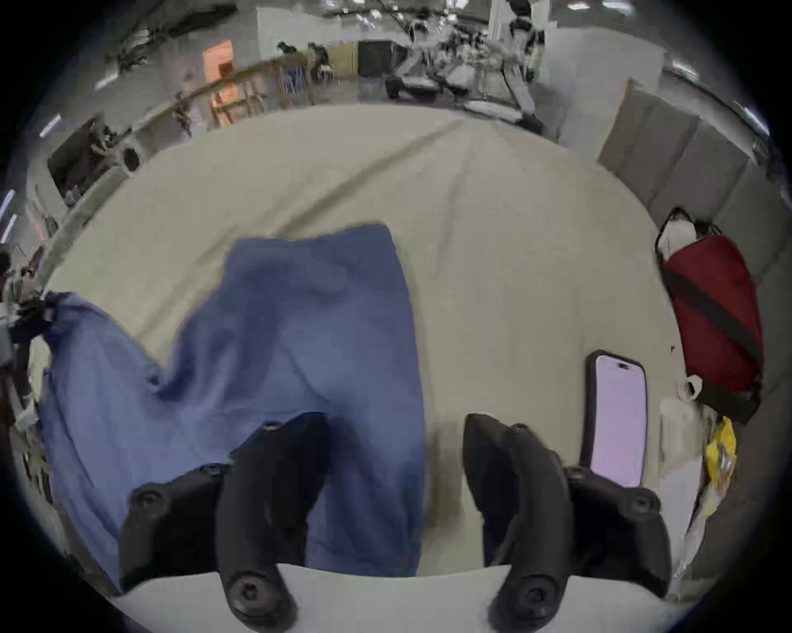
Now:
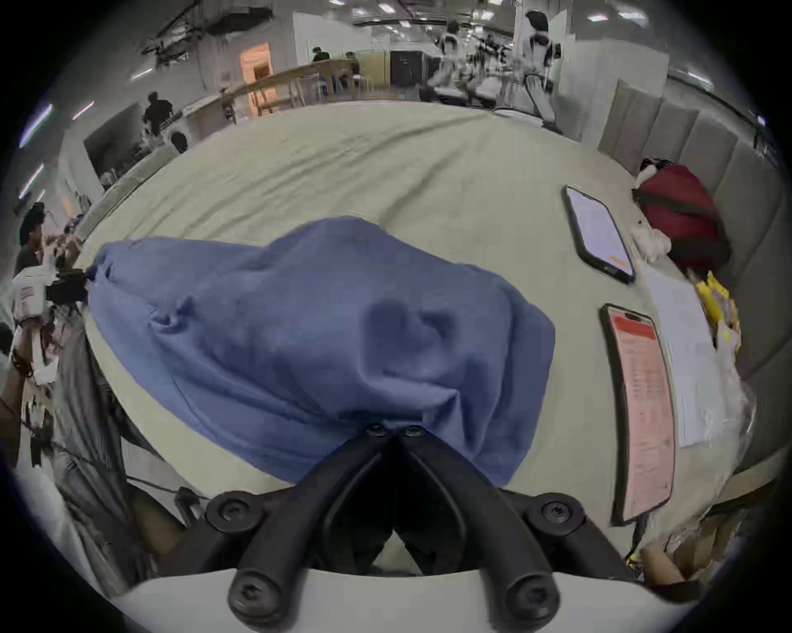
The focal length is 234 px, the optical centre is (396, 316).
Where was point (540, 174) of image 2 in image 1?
[548, 317]
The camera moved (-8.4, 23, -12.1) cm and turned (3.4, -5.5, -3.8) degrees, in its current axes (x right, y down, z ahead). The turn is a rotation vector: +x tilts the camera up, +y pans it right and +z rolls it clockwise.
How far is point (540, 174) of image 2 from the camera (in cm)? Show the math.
In image 1: (548, 317)
Lens distortion: too large to triangulate
Depth ≈ 26.4 cm
